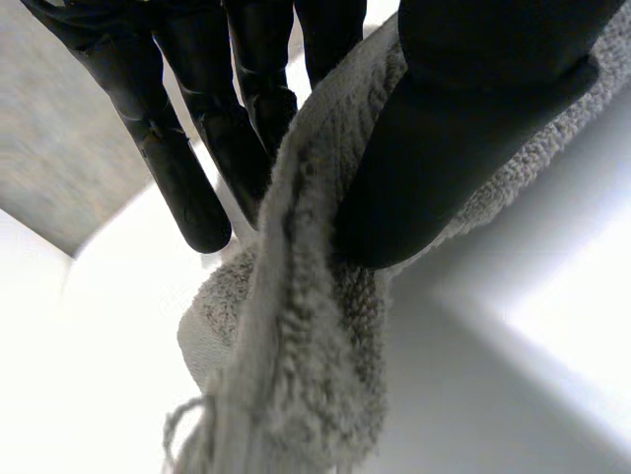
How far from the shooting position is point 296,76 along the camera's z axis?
591 mm

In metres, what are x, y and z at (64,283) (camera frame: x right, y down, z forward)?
(-0.356, 0.062, 0.542)

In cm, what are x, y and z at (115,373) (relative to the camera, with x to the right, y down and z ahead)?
(-16.5, 11.0, 31.7)

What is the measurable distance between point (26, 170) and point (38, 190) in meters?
0.03

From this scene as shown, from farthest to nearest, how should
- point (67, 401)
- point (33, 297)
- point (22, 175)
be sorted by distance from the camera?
point (22, 175) > point (33, 297) > point (67, 401)

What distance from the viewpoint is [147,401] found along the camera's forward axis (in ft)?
0.90

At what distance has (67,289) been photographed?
528mm

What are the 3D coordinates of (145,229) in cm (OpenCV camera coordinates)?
(-22.1, -1.4, 49.9)

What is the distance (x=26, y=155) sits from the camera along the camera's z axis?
557mm

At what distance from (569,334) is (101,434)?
0.30 meters

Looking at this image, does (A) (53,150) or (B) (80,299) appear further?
(A) (53,150)

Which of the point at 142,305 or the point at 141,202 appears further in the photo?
the point at 141,202

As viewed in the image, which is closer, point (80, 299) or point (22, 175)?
point (80, 299)

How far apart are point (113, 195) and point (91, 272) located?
0.534 feet

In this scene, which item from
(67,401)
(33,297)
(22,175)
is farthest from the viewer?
(22,175)

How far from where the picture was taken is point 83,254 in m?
0.59

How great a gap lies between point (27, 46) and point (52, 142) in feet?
0.41

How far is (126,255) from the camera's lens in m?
0.48

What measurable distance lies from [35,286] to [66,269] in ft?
0.31

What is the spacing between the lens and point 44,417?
0.34 m

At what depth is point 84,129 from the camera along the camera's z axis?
22.60 inches

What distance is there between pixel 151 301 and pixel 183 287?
43 millimetres

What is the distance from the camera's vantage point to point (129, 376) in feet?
1.00
